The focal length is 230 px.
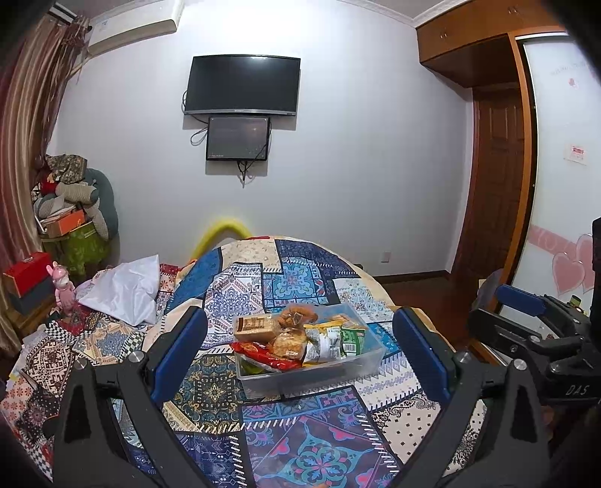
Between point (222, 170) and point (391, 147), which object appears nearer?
point (222, 170)

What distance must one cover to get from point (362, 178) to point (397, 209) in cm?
41.8

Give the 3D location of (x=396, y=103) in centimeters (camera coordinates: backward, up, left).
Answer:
(-144.7, 108.2, -73.6)

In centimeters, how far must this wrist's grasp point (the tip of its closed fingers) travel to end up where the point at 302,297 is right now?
56.2

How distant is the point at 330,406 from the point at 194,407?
22.7 cm

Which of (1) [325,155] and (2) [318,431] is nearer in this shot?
(2) [318,431]

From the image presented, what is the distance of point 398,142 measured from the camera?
5.124 ft

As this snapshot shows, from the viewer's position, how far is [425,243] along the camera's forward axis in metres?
1.942

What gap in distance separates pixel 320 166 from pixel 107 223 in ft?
5.082

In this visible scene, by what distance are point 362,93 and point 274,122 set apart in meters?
0.692

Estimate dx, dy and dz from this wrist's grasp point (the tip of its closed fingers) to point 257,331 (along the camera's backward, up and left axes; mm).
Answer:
(-229, -114, 73)

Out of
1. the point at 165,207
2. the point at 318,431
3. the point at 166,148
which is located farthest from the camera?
the point at 165,207

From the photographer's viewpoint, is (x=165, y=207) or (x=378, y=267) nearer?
(x=165, y=207)

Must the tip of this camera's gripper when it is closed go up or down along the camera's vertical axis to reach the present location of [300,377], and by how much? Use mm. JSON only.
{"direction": "down", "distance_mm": 179}

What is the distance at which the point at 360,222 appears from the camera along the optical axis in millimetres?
1727

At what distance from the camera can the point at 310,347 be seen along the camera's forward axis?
13.79 inches

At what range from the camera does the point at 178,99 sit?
1161 mm

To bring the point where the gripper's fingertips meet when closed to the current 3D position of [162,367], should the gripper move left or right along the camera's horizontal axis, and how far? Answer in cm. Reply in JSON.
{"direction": "left", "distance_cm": 5.3}

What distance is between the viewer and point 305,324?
383 millimetres

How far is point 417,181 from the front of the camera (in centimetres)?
170.4

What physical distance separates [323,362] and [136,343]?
0.608 m

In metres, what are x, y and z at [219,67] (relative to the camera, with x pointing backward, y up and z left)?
(-1.082, 1.113, 0.521)

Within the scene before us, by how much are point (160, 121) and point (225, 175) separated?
0.631 meters

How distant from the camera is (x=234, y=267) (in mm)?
685

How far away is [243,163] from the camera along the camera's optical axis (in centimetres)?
140.7

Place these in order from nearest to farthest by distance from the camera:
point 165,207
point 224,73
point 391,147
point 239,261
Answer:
point 239,261 < point 224,73 < point 165,207 < point 391,147

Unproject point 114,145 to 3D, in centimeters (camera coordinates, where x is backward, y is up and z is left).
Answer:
(-113.6, 69.6, 134.5)
